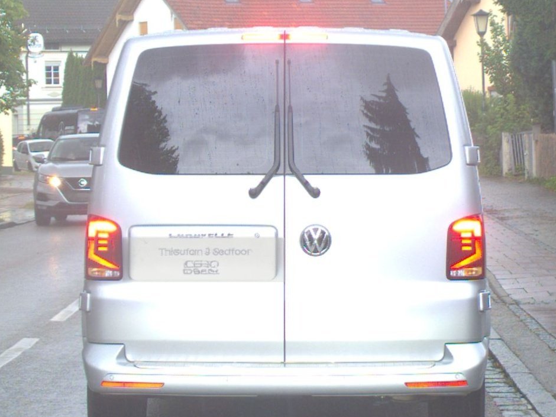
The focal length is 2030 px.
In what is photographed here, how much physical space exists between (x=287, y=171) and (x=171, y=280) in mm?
687

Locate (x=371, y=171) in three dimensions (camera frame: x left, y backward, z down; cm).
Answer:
(-40, -867, -16)

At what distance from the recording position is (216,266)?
8.74 meters

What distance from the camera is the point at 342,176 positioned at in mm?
8710

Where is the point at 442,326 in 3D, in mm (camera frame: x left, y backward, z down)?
(-702, -8678, 499)

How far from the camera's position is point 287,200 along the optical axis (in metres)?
8.67

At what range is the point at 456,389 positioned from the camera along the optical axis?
8.68 metres

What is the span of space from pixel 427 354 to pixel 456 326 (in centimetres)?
17

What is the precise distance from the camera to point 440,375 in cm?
866

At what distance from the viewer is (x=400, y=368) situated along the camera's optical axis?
8694 millimetres

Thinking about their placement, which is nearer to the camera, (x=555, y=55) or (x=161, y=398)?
(x=161, y=398)

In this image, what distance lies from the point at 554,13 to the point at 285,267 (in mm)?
28021

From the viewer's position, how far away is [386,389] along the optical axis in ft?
28.3

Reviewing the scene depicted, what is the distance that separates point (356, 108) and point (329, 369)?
3.66ft

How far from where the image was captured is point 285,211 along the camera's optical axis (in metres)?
8.70

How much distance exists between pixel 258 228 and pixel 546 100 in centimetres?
3598

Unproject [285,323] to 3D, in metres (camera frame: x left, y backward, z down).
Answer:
(-0.03, -8.68, 0.49)

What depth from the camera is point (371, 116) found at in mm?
8678

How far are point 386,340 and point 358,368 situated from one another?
6.7 inches
